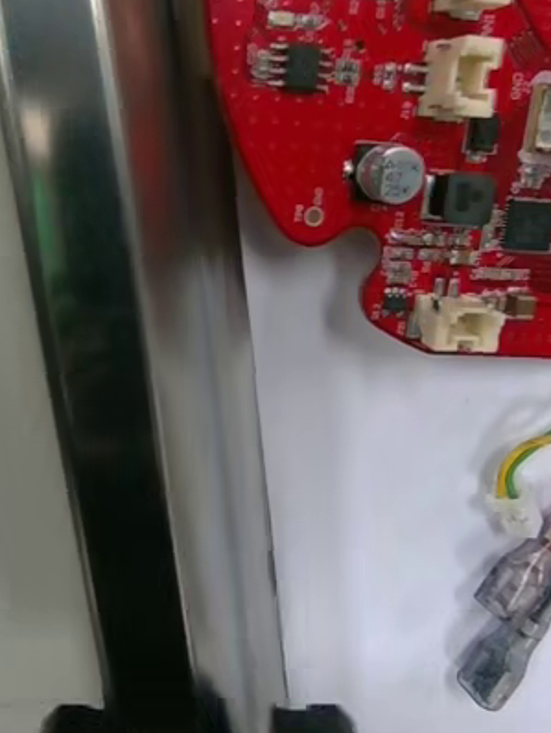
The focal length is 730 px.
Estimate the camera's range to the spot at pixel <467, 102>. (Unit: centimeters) 7.8 cm
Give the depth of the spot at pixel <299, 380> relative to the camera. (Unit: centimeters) 10.3 cm
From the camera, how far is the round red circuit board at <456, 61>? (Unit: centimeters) 7.9 cm
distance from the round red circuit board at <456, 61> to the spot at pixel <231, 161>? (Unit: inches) 1.1 in
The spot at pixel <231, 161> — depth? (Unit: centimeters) 9.1 cm
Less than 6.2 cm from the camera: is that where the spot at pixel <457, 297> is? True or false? false
